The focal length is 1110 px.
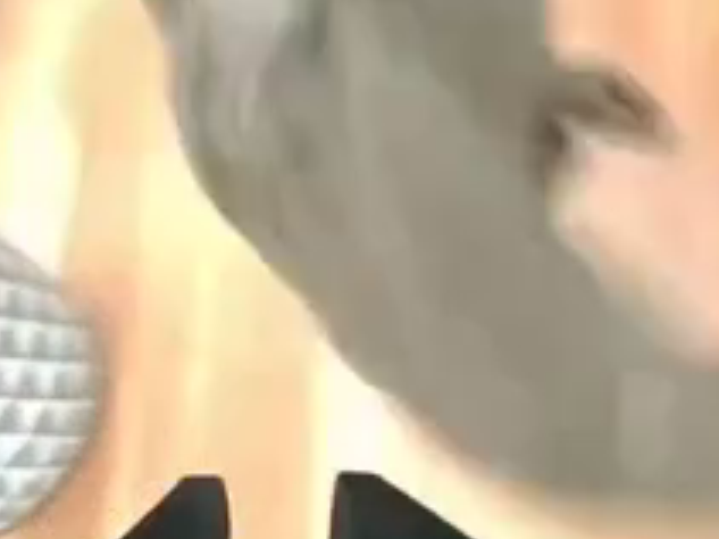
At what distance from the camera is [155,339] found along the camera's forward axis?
48.1cm

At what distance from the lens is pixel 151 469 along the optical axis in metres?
0.44

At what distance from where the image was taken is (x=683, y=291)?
393 mm

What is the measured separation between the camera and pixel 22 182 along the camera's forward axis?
58.1 centimetres

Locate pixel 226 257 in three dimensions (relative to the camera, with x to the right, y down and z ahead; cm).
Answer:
(-6.0, -0.5, 48.9)

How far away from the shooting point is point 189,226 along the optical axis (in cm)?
50.8

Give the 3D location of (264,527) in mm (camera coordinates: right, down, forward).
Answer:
(-36, 96, 408)

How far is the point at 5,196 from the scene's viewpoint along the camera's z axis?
582mm

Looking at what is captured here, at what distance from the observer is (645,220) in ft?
1.36

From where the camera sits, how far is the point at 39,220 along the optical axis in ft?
1.83

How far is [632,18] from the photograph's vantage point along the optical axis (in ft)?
1.53

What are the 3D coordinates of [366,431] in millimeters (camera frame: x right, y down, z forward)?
(1, 60, 414)

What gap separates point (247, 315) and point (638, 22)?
0.19 m
